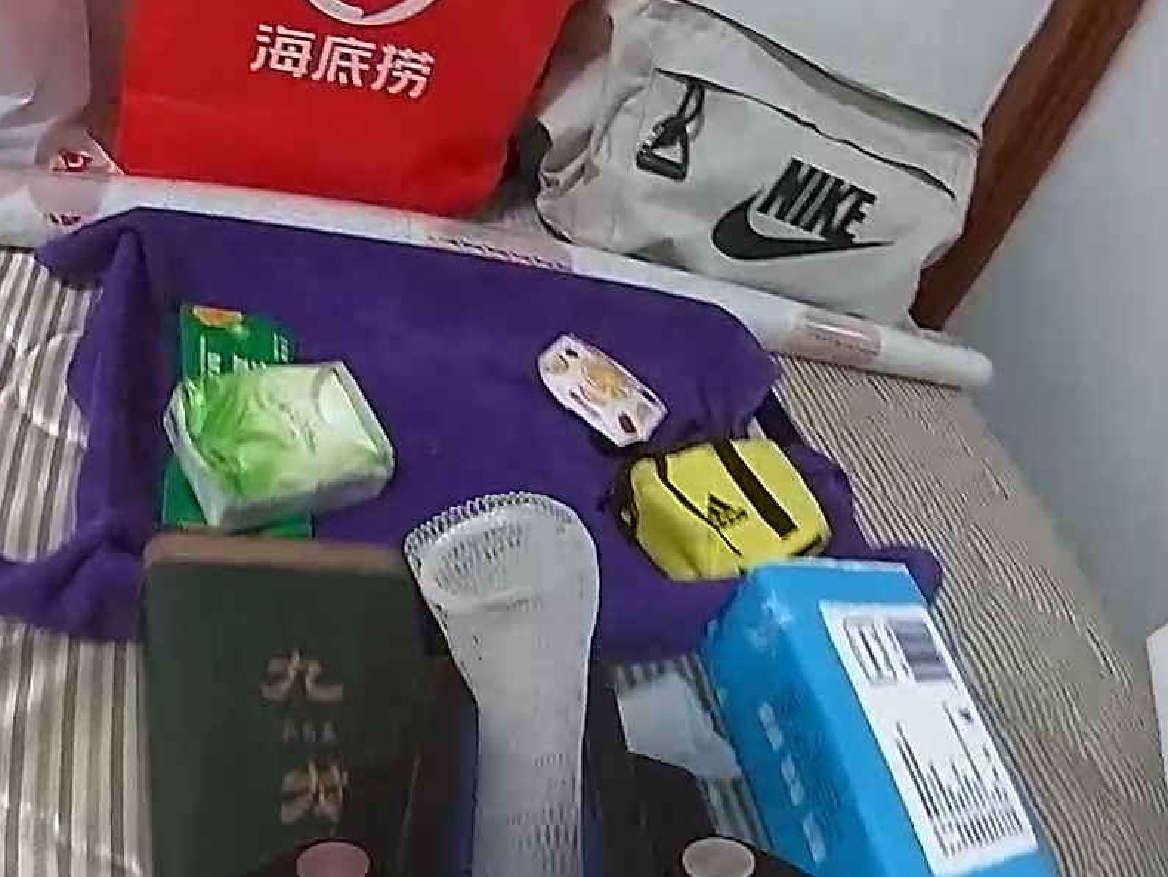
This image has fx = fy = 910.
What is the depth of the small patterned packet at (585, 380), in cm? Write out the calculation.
True size ≈ 6.7 cm
Opposite edges: (546, 349), (652, 432)
Apparent size = sqrt((652 - 546)^2 + (432 - 349)^2) = 135 px
Depth = focal length * true size / apparent size = 910 * 6.7 / 135 = 45.2 cm
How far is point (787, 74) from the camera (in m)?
0.53
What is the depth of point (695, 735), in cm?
32.9
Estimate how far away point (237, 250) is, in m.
0.40
